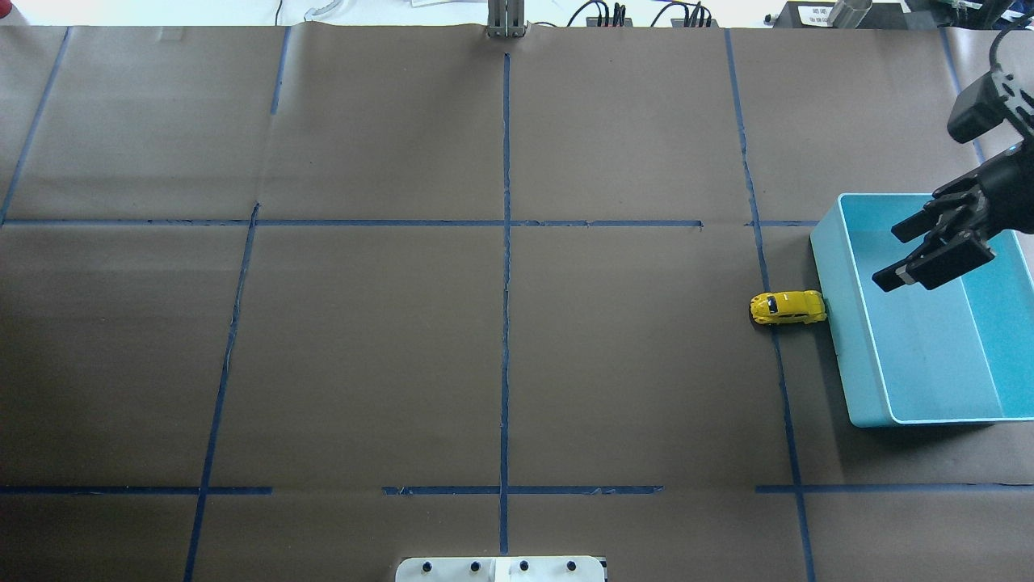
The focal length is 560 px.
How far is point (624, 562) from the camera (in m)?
0.729
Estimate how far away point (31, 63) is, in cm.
99.4
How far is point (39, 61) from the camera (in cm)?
99.9
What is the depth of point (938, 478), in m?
0.768
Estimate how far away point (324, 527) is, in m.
0.736
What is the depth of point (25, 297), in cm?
84.5
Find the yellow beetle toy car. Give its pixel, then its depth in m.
(775, 307), 0.811 m
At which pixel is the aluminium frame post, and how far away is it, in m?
(505, 18), 0.993 m
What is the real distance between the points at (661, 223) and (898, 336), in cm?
38.0
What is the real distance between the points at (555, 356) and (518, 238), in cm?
19.7
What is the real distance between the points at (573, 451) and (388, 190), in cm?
49.9
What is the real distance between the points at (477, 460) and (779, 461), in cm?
41.2
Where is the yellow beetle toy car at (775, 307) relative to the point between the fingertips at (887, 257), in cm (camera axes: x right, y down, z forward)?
-1.8, 5.9, 21.8
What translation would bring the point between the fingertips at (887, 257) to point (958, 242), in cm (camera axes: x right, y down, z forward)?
-1.1, -0.7, -11.0
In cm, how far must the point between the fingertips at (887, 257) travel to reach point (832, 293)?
23.9
